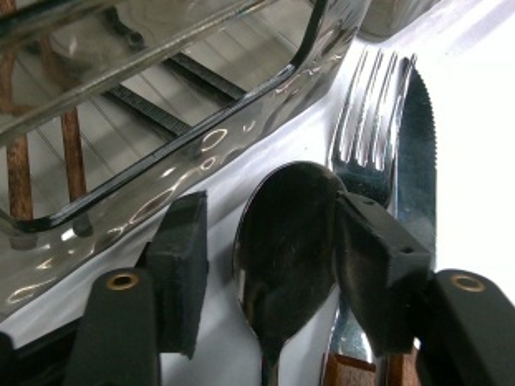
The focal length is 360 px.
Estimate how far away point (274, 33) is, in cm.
15.1
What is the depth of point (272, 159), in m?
0.128
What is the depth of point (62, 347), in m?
0.062
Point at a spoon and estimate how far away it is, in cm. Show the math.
Pixel: (282, 274)
Edges: (234, 274), (331, 284)
Apparent size = sqrt((331 - 234)^2 + (284 - 274)^2) = 98 px
Real size ≈ 2.4 cm
Distance from the camera = focal length * real size / apparent size = 360 * 2.4 / 98 = 8.8 cm
